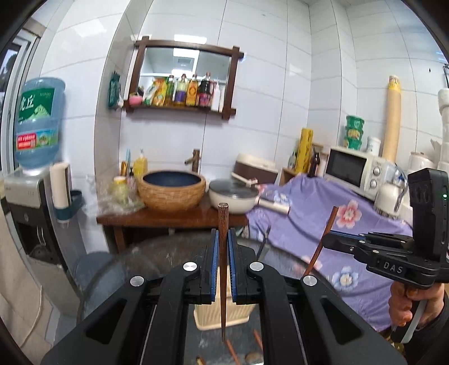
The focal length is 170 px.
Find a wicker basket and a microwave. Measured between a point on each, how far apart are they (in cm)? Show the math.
Wicker basket: at (156, 196), depth ~ 77.4 cm
Microwave: at (361, 171), depth ~ 78.2 cm
Offset in the image plane ~ 114.0 cm
Depth offset = 78.2 - 77.4 = 0.8 cm
Distance = sqrt(offset in the image plane**2 + depth offset**2) = sqrt(114.0**2 + 0.8**2) = 114.0 cm
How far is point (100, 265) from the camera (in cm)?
67.7
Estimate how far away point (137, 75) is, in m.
0.850
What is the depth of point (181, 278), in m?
0.072
